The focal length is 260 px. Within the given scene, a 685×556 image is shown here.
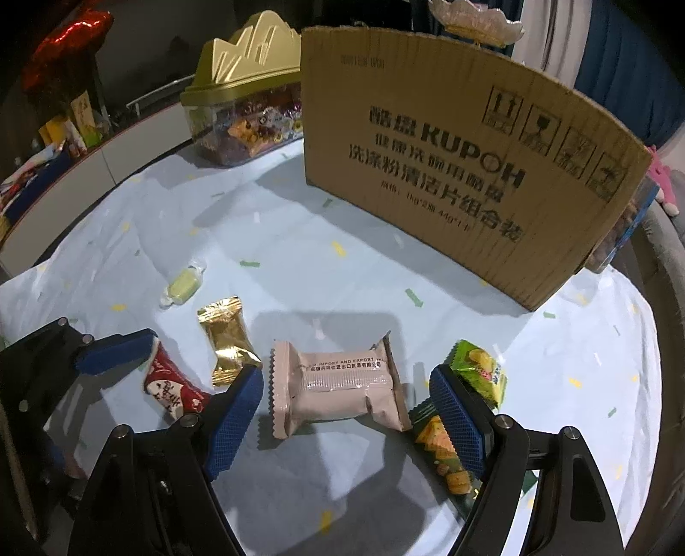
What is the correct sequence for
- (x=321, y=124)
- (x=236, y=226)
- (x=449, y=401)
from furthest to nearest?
(x=236, y=226) → (x=321, y=124) → (x=449, y=401)

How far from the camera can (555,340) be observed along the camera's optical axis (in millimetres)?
153

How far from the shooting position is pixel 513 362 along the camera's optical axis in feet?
0.472

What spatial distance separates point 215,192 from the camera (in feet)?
0.751

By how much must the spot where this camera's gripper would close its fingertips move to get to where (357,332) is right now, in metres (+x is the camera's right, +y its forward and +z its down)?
(0.005, 0.024, -0.014)

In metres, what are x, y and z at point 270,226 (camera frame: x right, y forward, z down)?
(-0.061, 0.201, -0.055)

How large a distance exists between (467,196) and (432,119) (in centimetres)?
5.2

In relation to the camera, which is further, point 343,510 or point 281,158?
point 281,158

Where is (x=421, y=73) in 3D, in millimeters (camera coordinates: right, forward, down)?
(41, 101, -120)

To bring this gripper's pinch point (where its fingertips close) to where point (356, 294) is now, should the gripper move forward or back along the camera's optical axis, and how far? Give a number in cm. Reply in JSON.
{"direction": "forward", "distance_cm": 3.9}

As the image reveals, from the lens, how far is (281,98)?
0.784ft

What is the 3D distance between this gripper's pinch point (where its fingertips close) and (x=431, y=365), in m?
0.050

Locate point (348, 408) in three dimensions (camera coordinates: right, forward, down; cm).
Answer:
(0.1, 10.9, 5.0)

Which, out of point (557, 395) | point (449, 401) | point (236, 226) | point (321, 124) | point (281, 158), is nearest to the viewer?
point (449, 401)

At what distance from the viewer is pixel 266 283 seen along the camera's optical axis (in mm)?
169

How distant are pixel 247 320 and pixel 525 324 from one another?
0.192 metres

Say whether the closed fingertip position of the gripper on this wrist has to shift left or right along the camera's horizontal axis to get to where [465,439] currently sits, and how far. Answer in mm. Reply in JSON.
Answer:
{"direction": "right", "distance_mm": 39}

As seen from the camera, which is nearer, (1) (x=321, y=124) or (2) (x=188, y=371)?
(2) (x=188, y=371)

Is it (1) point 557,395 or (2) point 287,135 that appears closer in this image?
(1) point 557,395

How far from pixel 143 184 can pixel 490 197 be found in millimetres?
379

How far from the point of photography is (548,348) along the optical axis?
15.0 cm

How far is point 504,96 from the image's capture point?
8.4cm

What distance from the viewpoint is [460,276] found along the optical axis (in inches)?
7.15

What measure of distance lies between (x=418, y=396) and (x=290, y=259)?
0.122 m

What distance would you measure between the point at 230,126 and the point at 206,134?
40 mm

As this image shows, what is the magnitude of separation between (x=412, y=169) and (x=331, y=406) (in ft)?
0.484

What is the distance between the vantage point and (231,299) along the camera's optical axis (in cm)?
15.6
